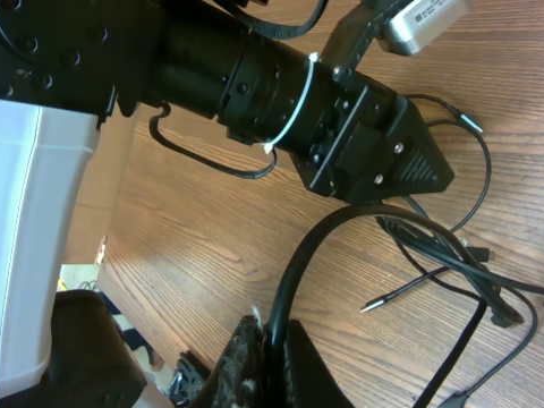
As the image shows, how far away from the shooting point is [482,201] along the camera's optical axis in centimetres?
38.3

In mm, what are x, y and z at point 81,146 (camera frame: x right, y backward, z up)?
(-86, -167, 26)

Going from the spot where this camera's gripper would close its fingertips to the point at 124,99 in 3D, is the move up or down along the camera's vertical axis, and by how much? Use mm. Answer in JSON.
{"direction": "up", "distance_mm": 81}

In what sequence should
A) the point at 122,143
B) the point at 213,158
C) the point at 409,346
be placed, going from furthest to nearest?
the point at 122,143
the point at 213,158
the point at 409,346

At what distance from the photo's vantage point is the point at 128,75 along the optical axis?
158 mm

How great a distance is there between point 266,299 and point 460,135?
351 mm

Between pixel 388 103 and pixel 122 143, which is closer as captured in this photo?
pixel 388 103

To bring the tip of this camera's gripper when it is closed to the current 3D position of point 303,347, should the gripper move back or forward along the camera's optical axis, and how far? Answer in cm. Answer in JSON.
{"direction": "back", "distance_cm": 1.9}

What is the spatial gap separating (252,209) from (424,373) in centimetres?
33.8

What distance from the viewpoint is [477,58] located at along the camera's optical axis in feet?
1.314

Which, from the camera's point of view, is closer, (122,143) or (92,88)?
(92,88)

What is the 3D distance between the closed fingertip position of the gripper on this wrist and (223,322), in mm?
557

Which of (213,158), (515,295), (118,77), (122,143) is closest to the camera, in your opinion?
(118,77)

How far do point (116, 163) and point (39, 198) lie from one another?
78.4cm

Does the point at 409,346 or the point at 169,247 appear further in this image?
the point at 169,247

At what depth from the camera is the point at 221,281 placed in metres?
0.636

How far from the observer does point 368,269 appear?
1.509 feet

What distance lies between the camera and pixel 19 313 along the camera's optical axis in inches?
7.81

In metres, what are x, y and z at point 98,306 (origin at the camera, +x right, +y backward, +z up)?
(-0.140, -0.299, -0.083)

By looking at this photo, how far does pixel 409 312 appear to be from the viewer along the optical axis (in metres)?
0.421

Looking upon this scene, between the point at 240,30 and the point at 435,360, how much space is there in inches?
15.23

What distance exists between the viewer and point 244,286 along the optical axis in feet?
1.967

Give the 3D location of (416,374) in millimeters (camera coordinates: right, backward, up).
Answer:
(162, -408, -192)

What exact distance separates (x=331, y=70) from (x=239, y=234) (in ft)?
1.448

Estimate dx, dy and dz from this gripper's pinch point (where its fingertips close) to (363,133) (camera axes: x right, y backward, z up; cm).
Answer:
(4.6, -9.6, 7.1)

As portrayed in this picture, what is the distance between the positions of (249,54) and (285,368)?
0.506ft

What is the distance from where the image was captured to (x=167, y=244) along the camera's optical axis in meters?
0.753
